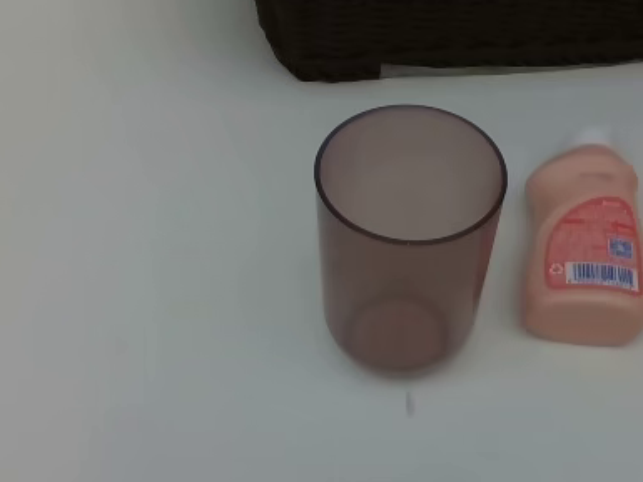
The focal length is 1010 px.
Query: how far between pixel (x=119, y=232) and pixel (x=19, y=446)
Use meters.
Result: 0.112 m
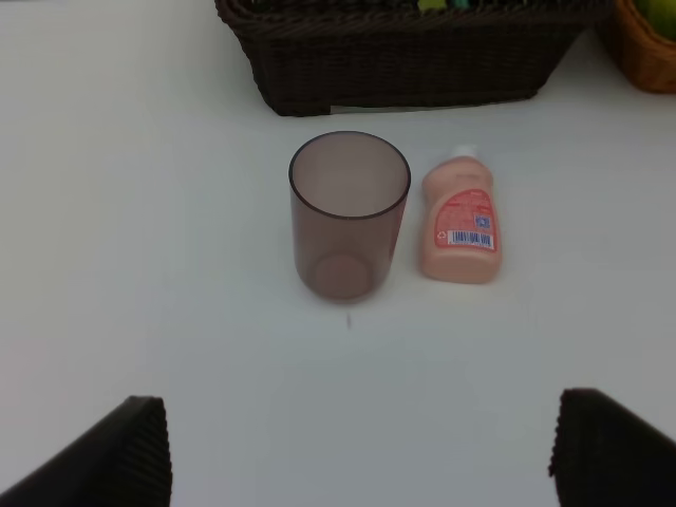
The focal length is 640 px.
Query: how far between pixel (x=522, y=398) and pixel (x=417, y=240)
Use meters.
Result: 0.132 m
